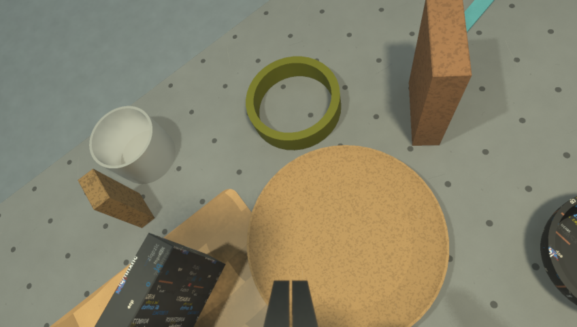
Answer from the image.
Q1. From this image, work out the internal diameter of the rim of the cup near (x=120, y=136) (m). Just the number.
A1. 0.058

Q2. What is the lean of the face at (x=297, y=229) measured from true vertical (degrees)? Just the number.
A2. 90

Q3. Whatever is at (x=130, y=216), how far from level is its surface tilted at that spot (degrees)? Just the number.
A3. 90

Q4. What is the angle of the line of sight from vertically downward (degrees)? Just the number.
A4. 23

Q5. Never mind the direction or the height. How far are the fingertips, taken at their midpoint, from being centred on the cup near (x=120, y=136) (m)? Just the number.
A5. 0.236

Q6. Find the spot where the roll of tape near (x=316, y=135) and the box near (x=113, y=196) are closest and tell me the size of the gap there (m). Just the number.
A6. 0.130

